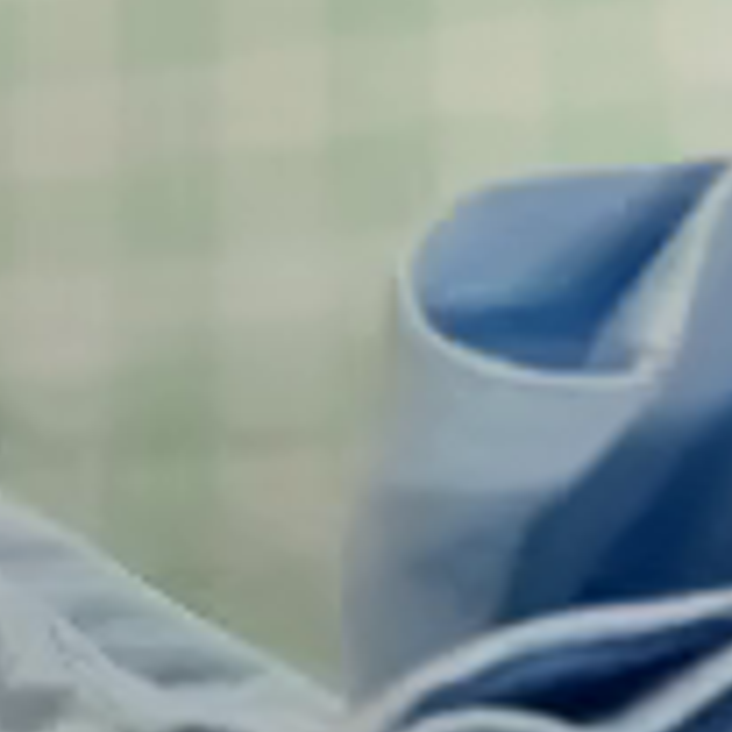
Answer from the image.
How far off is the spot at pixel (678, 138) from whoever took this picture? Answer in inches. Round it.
23 inches

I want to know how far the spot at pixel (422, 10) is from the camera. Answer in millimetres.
626 millimetres

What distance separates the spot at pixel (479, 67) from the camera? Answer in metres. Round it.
0.61 metres

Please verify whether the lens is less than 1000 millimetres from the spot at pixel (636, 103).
yes

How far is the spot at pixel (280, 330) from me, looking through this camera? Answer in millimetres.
575 millimetres

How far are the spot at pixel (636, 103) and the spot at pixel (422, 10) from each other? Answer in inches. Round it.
4 inches

